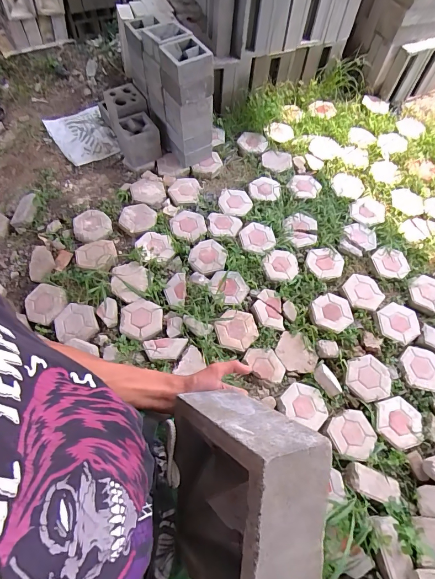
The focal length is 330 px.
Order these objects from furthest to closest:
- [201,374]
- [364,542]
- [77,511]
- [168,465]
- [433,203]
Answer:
[433,203]
[364,542]
[201,374]
[168,465]
[77,511]

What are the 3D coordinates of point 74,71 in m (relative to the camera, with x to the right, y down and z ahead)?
(-0.964, -1.475, 2.200)

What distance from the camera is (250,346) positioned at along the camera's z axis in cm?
151.7

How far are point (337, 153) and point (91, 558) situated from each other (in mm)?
2309

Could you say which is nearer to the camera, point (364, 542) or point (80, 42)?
point (364, 542)

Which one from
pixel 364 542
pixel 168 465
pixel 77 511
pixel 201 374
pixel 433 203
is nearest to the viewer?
pixel 77 511

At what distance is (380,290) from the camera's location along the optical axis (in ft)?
5.452

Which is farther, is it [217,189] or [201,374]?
[217,189]

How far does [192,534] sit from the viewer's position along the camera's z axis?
1.382 ft

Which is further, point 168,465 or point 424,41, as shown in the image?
point 424,41

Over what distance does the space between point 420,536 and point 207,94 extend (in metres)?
2.103

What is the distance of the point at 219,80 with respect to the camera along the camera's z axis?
205.5 centimetres

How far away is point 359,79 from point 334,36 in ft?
1.073

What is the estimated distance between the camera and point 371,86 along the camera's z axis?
2317 millimetres

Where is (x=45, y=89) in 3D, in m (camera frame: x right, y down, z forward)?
(-1.127, -1.311, 2.133)

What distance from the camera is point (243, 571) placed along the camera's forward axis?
0.314m

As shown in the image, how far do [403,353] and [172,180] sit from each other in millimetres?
1538

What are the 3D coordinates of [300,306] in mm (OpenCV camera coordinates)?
(413, 84, 1618)

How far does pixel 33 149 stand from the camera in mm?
1964

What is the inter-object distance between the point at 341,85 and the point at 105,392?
265.6 cm

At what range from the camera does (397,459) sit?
131.4 cm

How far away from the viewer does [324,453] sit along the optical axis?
1.140 feet

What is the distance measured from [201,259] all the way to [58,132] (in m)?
1.302
